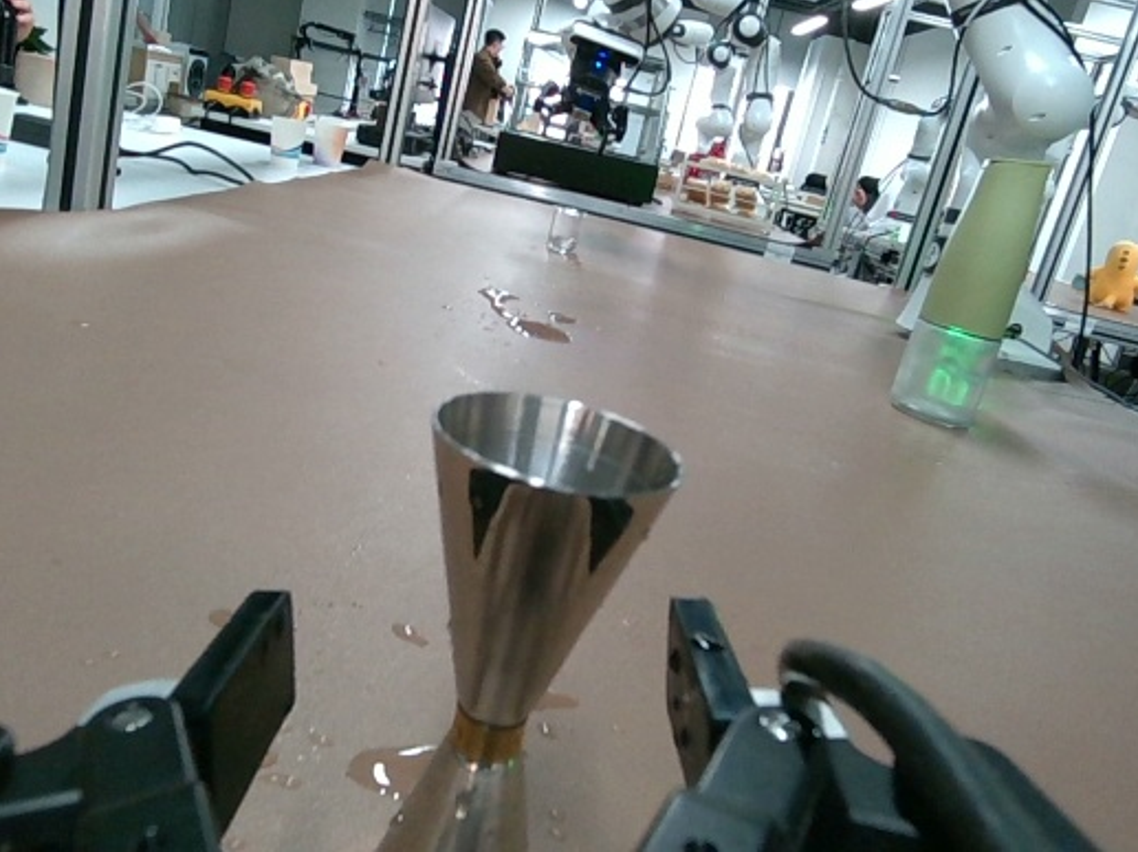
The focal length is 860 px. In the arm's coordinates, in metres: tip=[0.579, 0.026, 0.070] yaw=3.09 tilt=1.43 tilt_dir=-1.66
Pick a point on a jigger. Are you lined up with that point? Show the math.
Jigger: at (549, 555)
Where the gripper would land if lowered straight down: (470, 697)
Offset right in the picture ≈ 0.007 m
Offset up in the picture ≈ -0.016 m, after correcting for the viewing angle (in raw pixels, the point is above the landing spot)
Picture right, in the arm's axes = (cos(yaw), sin(yaw)) = (cos(3.09), sin(3.09)) = (-0.999, 0.052)
Picture up, in the arm's axes = (-sin(yaw), cos(yaw)) = (-0.052, -0.999)
Move = offset right × picture right + offset up × picture up = 0.007 × (-0.999, 0.052) + (-0.016) × (-0.052, -0.999) = (-0.006, 0.016) m
Goal = tip + move = (0.579, 0.026) + (-0.006, 0.016) = (0.573, 0.042) m
Length of the move = √((-0.006)² + 0.016²) = 0.017 m
Lined up (within 0.02 m)? 0.017 < 0.02, so yes
